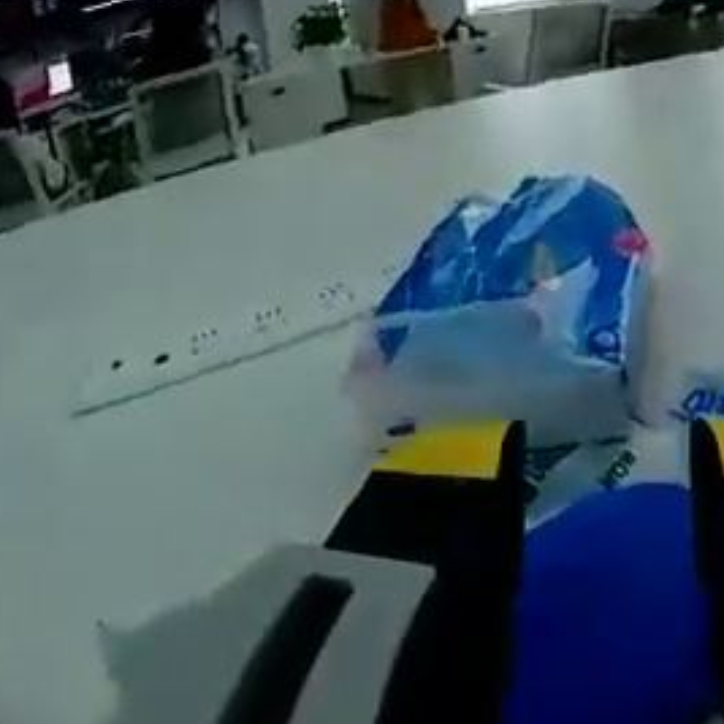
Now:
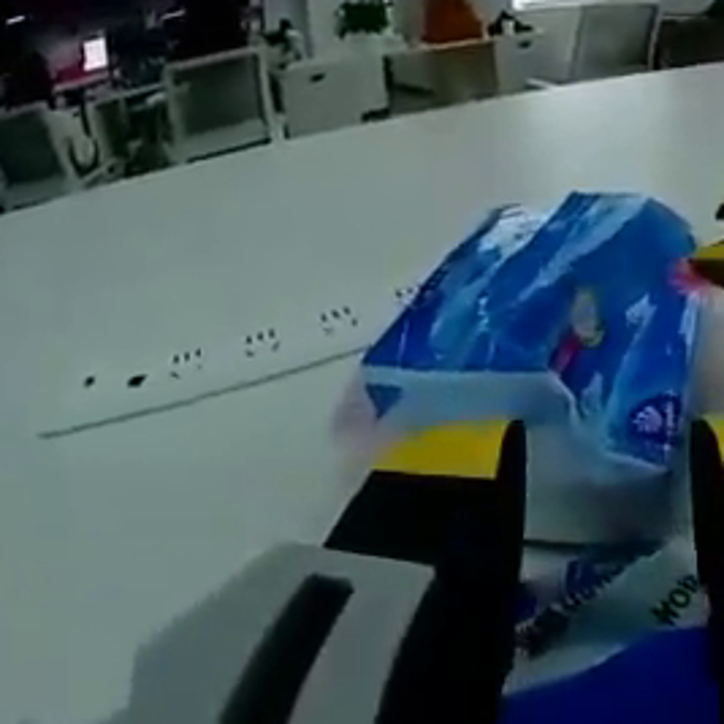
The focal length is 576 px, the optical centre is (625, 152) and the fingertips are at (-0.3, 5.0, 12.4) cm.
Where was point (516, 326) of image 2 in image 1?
[497, 271]
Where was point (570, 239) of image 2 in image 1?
[528, 210]
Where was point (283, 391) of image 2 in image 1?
[295, 356]
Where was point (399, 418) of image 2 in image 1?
[407, 365]
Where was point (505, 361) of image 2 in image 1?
[491, 294]
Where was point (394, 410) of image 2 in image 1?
[402, 352]
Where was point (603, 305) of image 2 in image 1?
[558, 260]
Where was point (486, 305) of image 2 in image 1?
[472, 258]
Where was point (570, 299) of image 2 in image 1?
[532, 257]
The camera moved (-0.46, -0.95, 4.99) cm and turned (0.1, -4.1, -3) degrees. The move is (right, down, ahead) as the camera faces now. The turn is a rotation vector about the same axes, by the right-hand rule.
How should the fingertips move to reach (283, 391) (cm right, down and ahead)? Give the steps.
Match in image 1: (295, 356)
Lens distortion: too large to triangulate
Depth by eye ≈ 19.9 cm
Right of the camera ≈ -14.6 cm
Down from the camera ≈ 10.3 cm
Offset = (right, down, depth) - fingertips = (-14.6, 10.3, 19.9) - (-0.3, 5.0, 12.4) = (-14.3, 5.3, 7.5) cm
Between the fingers? no
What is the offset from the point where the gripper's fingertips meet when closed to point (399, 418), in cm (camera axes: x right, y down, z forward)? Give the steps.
Match in image 1: (407, 365)
Lens distortion: too large to triangulate
Depth by eye ≈ 15.4 cm
Right of the camera ≈ -6.9 cm
Down from the camera ≈ 8.2 cm
Offset = (right, down, depth) - fingertips = (-6.9, 8.2, 15.4) - (-0.3, 5.0, 12.4) = (-6.6, 3.2, 3.0) cm
Between the fingers? no
